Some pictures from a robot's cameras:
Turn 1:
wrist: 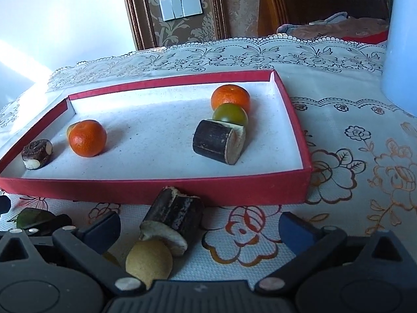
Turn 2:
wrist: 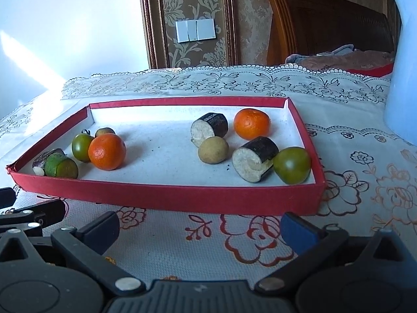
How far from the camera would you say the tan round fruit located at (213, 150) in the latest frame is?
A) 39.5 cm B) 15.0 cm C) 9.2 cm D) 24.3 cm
D
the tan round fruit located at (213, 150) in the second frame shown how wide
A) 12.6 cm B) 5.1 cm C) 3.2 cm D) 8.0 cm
C
